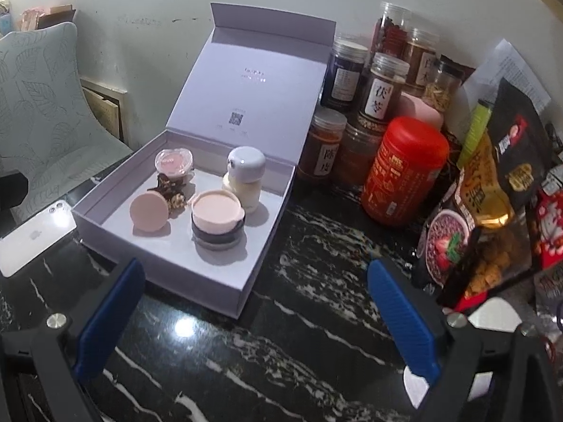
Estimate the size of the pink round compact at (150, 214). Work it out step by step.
Physical size: about 5.1 cm
Edge pixels: (143, 193), (156, 231)
Apparent size = sqrt((156 - 143)^2 + (231 - 193)^2) = 40 px
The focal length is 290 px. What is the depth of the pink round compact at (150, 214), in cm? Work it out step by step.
Distance = focal length * physical size / apparent size = 290 * 5.1 / 40 = 37.0 cm
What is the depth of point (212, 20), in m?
0.651
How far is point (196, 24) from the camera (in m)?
0.678
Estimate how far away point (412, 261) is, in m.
0.377
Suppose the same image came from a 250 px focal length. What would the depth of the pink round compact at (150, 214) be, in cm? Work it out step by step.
Distance = focal length * physical size / apparent size = 250 * 5.1 / 40 = 31.9 cm
